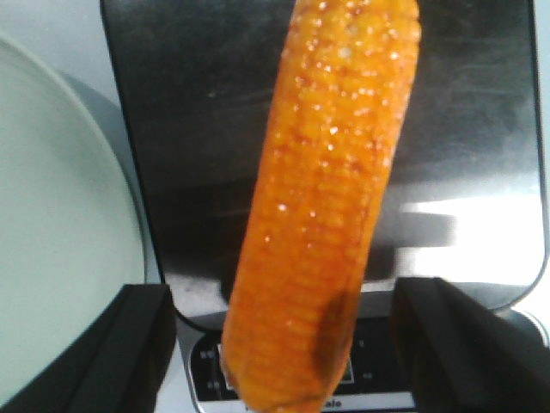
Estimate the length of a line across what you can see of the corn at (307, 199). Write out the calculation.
Physical span ≈ 3.4 cm
Endpoints: (256, 189), (378, 215)
Apparent span = √((378 - 256)² + (215 - 189)²) = 125 px
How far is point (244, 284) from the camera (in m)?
0.118
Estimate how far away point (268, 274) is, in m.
0.114
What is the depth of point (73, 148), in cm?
19.1
